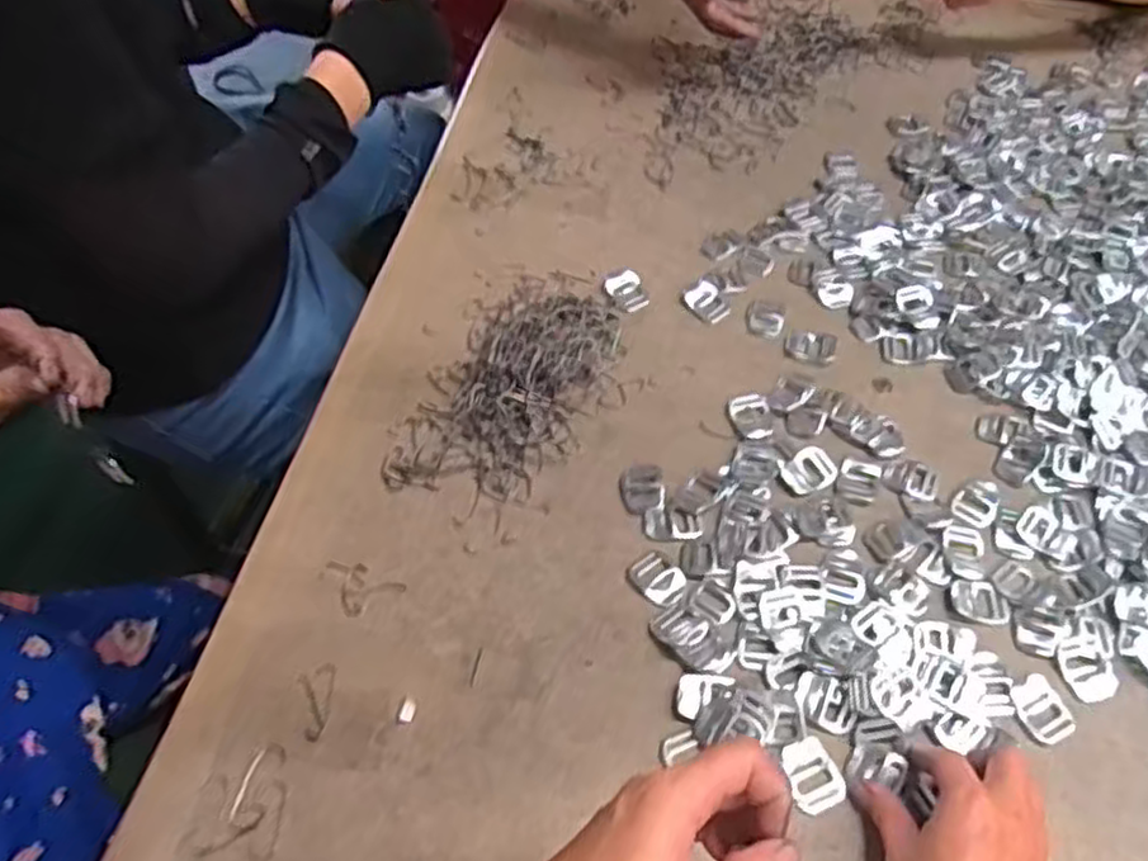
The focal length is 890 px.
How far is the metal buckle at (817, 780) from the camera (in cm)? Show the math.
Endpoints: (797, 741), (827, 811)
True size: about 4.3 cm
Size in pixels = sqrt((827 - 797)^2 + (811 - 741)^2) = 76 px
Distance from the camera = focal length * true size / size in pixels = 890 * 4.3 / 76 = 50.4 cm
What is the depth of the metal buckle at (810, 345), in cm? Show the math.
Endpoints: (784, 343), (835, 351)
True size: about 4.1 cm
Size in pixels = sqrt((835 - 784)^2 + (351 - 343)^2) = 52 px
Distance from the camera = focal length * true size / size in pixels = 890 * 4.1 / 52 = 70.2 cm
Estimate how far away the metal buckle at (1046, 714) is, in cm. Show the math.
Endpoints: (1021, 681), (1062, 741)
True size: about 4.4 cm
Size in pixels = sqrt((1062 - 1021)^2 + (741 - 681)^2) = 73 px
Distance from the camera = focal length * true size / size in pixels = 890 * 4.4 / 73 = 53.6 cm
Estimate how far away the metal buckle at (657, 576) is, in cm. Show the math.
Endpoints: (635, 561), (679, 597)
True size: about 3.7 cm
Size in pixels = sqrt((679 - 635)^2 + (597 - 561)^2) = 57 px
Distance from the camera = focal length * true size / size in pixels = 890 * 3.7 / 57 = 57.8 cm
